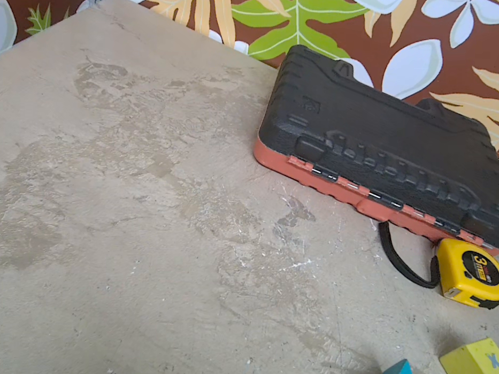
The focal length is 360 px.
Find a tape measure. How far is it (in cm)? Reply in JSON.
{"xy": [470, 277], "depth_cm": 31.9}
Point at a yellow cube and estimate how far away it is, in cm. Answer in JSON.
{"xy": [477, 368], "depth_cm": 25.9}
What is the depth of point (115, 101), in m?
0.386
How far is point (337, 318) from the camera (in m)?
0.287
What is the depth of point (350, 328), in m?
0.284
